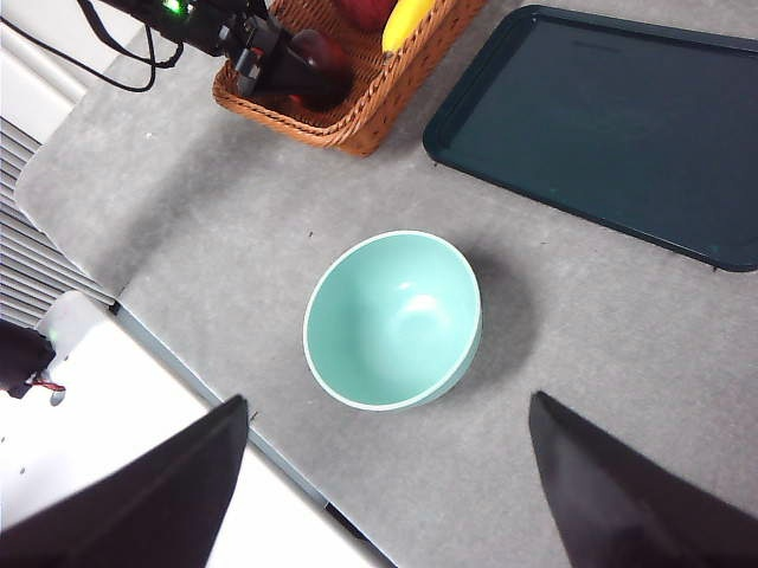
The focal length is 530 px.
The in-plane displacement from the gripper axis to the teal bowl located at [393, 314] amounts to 0.3 centimeters to the right and 8.7 centimeters down.
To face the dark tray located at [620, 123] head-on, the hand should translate 16.4 centimeters to the right and 4.0 centimeters up.
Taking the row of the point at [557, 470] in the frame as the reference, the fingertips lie above it.
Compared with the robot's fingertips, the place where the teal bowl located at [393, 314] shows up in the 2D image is higher.
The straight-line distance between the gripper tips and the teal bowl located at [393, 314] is 25.9 centimeters.
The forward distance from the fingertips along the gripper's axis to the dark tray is 29.1 centimeters.
